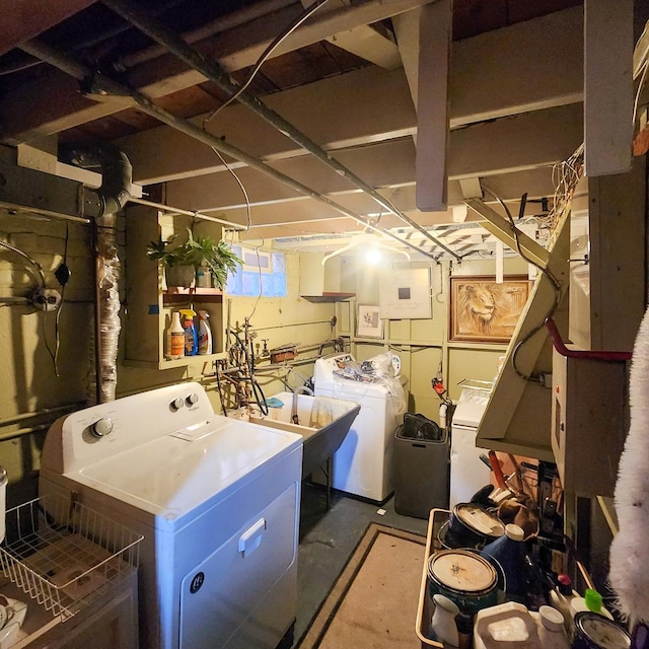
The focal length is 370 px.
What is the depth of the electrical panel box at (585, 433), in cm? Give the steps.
Opposite edges: (589, 359), (589, 497)
Real size ≈ 28.1 cm
Size in pixels = 497 - 359 = 138 px
Depth = focal length × real size / size in pixels = 370 × 28.1 / 138 = 75.3 cm
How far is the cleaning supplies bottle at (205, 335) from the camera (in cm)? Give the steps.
Opposite edges: (205, 310), (205, 354)
Real size ≈ 26.5 cm
Size in pixels = 354 - 310 = 44 px
Depth = focal length × real size / size in pixels = 370 × 26.5 / 44 = 222.8 cm
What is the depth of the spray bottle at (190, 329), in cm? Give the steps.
Opposite edges: (187, 309), (192, 356)
Real size ≈ 27.5 cm
Size in pixels = √((192 - 187)² + (356 - 309)²) = 47 px
Depth = focal length × real size / size in pixels = 370 × 27.5 / 47 = 216.5 cm
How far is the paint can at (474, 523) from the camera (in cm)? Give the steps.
Opposite edges: (446, 527), (504, 527)
Real size ≈ 20.3 cm
Size in pixels = 504 - 446 = 58 px
Depth = focal length × real size / size in pixels = 370 × 20.3 / 58 = 129.5 cm
